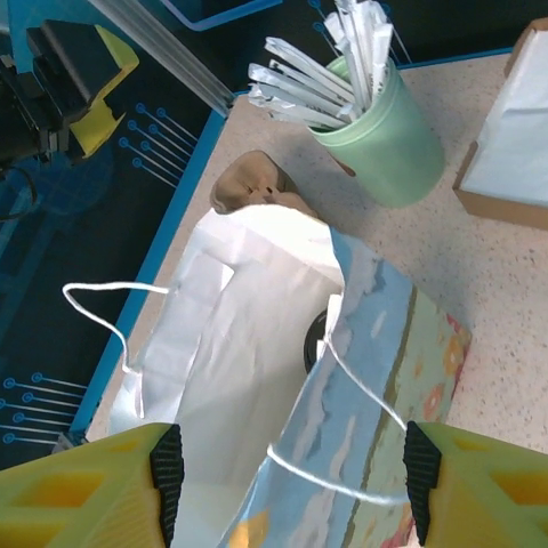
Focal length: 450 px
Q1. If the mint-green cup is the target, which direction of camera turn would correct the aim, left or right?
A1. Right

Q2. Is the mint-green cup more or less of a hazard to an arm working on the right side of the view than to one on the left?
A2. More

